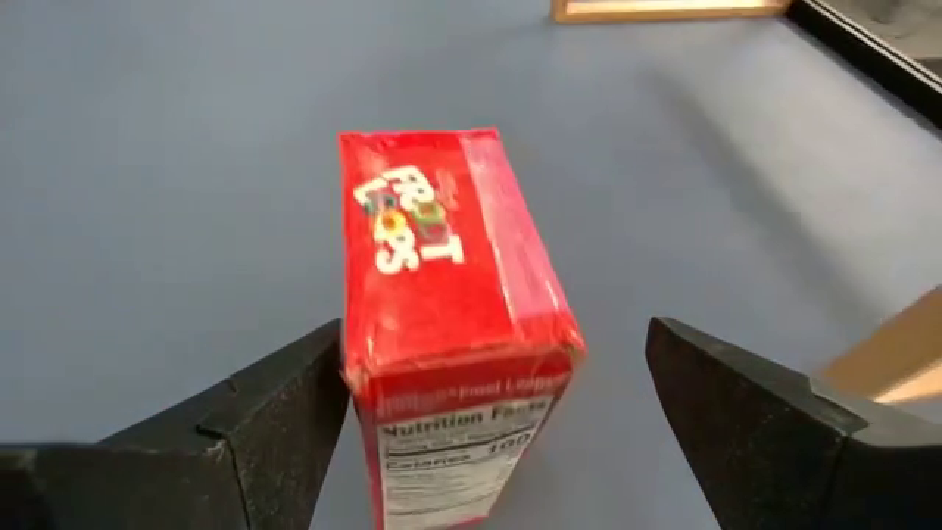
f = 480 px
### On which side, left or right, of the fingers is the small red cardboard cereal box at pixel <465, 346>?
Left, no doubt.

